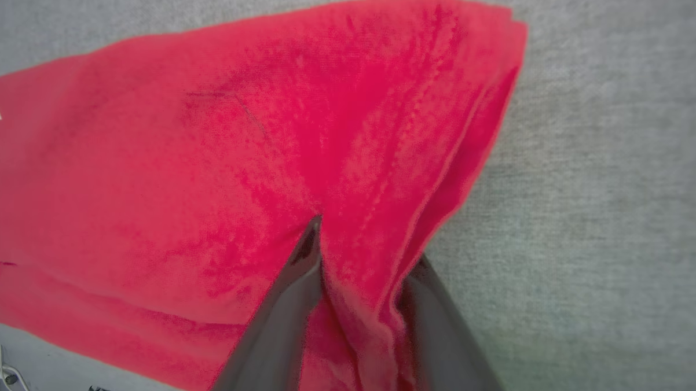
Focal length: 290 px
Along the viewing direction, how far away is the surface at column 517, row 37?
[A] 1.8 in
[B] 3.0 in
[B]
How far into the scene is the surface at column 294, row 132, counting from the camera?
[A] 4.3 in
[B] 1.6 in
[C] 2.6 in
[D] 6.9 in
[A]
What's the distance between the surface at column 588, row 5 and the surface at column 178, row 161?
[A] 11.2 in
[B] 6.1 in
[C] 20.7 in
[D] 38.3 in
[B]
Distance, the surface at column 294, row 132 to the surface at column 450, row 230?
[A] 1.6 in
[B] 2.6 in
[B]
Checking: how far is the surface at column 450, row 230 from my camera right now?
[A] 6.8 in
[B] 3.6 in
[B]
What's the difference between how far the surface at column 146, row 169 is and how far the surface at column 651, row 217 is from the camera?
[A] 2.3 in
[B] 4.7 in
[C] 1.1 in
[A]
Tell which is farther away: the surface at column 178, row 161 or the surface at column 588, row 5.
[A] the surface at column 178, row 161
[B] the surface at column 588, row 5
[A]
